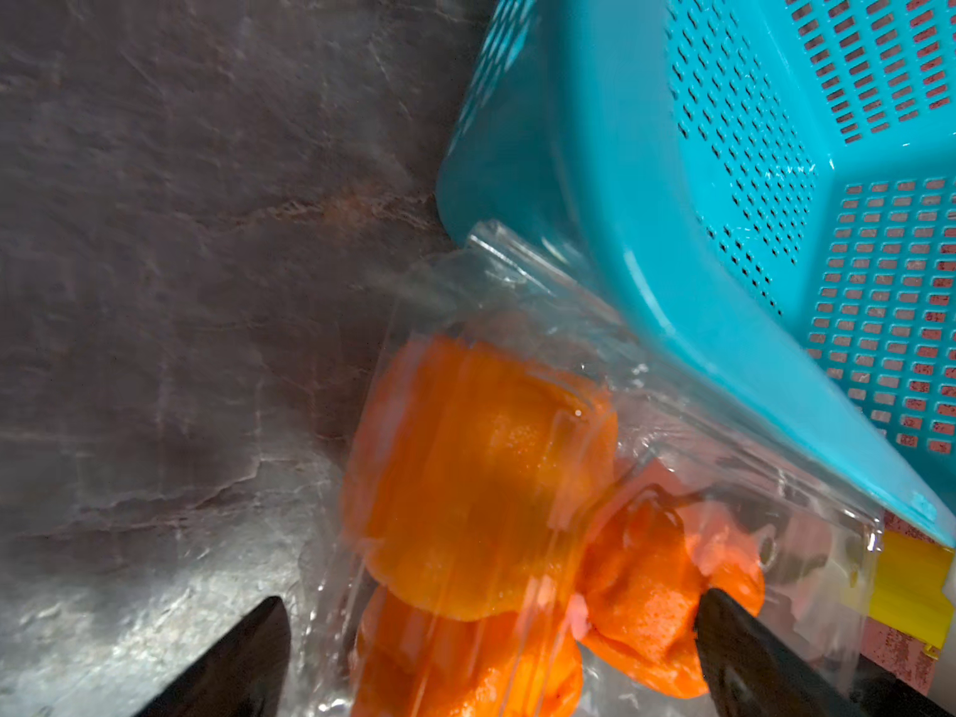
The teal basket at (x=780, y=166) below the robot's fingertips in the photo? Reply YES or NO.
NO.
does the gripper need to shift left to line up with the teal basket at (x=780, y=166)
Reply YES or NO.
NO.
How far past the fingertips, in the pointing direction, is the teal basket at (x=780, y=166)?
23.4 centimetres.
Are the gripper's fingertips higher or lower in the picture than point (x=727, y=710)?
Higher.
